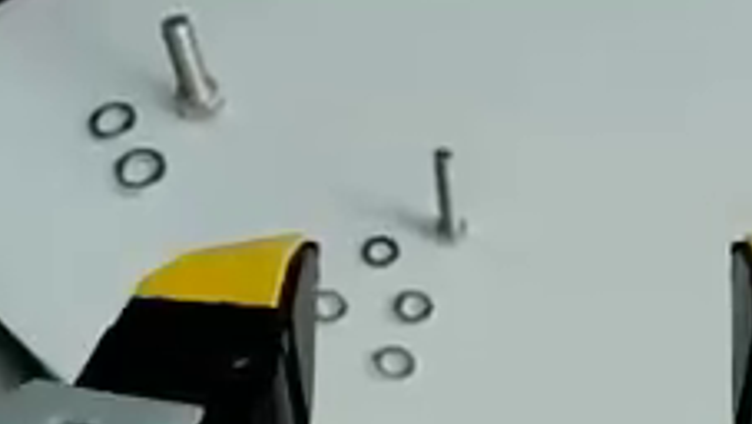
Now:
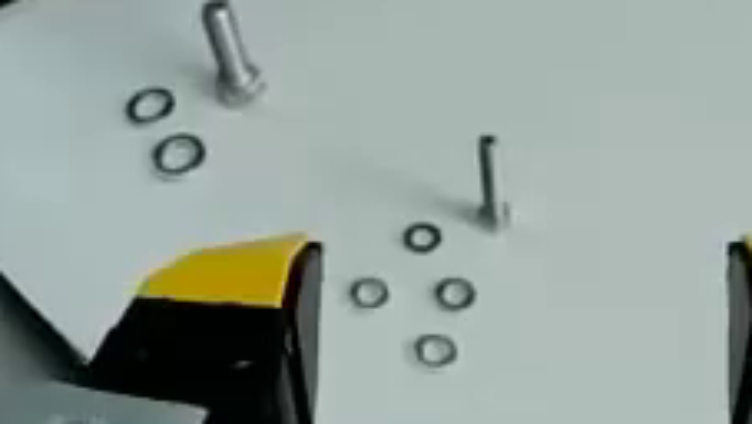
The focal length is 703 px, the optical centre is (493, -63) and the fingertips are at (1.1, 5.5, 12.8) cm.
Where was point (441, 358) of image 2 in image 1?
[400, 370]
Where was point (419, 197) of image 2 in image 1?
[377, 210]
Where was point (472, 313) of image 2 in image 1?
[430, 325]
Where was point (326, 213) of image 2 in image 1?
[286, 226]
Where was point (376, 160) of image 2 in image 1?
[336, 173]
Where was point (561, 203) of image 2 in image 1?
[522, 215]
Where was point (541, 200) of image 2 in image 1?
[500, 213]
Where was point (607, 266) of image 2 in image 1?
[567, 278]
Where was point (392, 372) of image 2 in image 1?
[353, 384]
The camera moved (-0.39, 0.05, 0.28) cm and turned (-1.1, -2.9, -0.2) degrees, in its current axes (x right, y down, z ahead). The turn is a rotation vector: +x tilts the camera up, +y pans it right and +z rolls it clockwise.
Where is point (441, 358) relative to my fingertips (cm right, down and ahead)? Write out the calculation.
Match in image 1: (400, 370)
Lens distortion: too large to triangulate
Estimated depth ≈ 26.5 cm
Right of the camera ≈ -2.2 cm
Down from the camera ≈ 18.3 cm
Offset = (right, down, depth) - fingertips = (-2.2, 18.3, 26.5) - (1.1, 5.5, 12.8) = (-3.3, 12.8, 13.7) cm
Between the fingers? no
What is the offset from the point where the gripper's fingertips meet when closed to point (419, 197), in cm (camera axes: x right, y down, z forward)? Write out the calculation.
Match in image 1: (377, 210)
Lens distortion: too large to triangulate
Estimated depth ≈ 34.7 cm
Right of the camera ≈ -3.9 cm
Down from the camera ≈ 13.5 cm
Offset = (right, down, depth) - fingertips = (-3.9, 13.5, 34.7) - (1.1, 5.5, 12.8) = (-5.0, 8.0, 21.9) cm
Between the fingers? no
